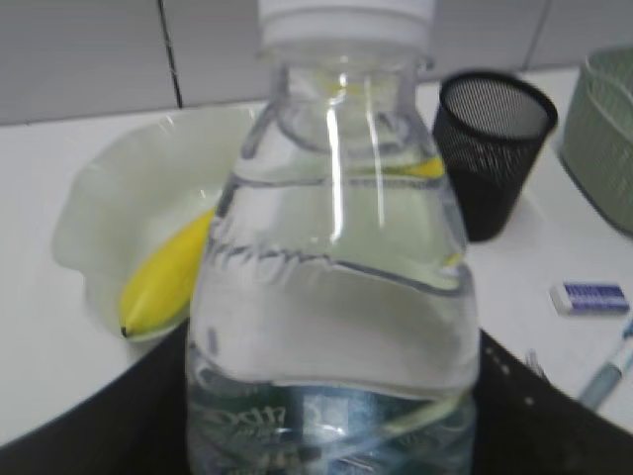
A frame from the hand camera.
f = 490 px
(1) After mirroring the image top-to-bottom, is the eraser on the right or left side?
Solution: right
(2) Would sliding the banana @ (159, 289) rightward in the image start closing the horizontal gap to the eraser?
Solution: yes
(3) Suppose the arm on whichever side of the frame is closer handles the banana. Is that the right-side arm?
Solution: no
